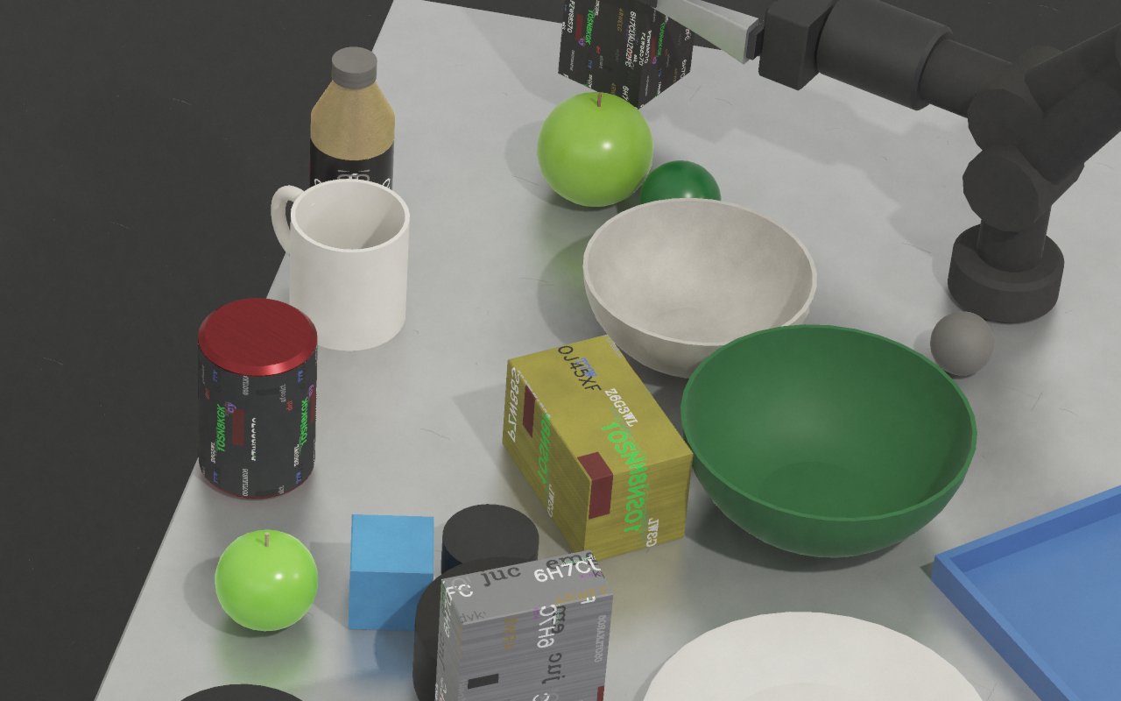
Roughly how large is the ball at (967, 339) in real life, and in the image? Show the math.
True span ≈ 4.2 cm
Opposite edges: (933, 357), (991, 328)
Span in the image = √((991 - 933)² + (357 - 328)²) = 65 px
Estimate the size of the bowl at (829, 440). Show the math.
True span ≈ 18.6 cm
Opposite edges: (684, 440), (976, 440)
Span in the image = 976 - 684 = 292 px
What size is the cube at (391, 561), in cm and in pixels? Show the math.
True span ≈ 7.0 cm
Opposite edges: (389, 630), (393, 515)
Span in the image = √((393 - 389)² + (630 - 515)²) = 115 px
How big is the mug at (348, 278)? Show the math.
True span ≈ 11.5 cm
Opposite edges: (336, 179), (357, 350)
Span in the image = √((357 - 336)² + (350 - 179)²) = 172 px
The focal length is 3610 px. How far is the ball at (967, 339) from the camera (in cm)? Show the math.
Depth = focal length · true span / span in the image = 3610 · 4.2 / 65 = 233.3 cm
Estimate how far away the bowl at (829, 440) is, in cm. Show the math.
Depth = focal length · true span / span in the image = 3610 · 18.6 / 292 = 230.0 cm
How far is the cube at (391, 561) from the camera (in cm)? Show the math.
Depth = focal length · true span / span in the image = 3610 · 7.0 / 115 = 219.7 cm
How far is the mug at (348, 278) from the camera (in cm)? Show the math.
Depth = focal length · true span / span in the image = 3610 · 11.5 / 172 = 241.4 cm
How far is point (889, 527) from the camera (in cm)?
220.3
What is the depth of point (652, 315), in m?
2.436
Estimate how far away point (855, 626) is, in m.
2.198
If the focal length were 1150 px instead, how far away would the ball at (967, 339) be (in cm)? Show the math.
Depth = focal length · true span / span in the image = 1150 · 4.2 / 65 = 74.3 cm
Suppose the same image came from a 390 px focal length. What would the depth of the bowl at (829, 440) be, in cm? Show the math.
Depth = focal length · true span / span in the image = 390 · 18.6 / 292 = 24.8 cm
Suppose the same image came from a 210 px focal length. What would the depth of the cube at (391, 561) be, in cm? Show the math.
Depth = focal length · true span / span in the image = 210 · 7.0 / 115 = 12.8 cm
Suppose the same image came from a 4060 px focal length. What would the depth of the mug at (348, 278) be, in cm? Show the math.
Depth = focal length · true span / span in the image = 4060 · 11.5 / 172 = 271.5 cm
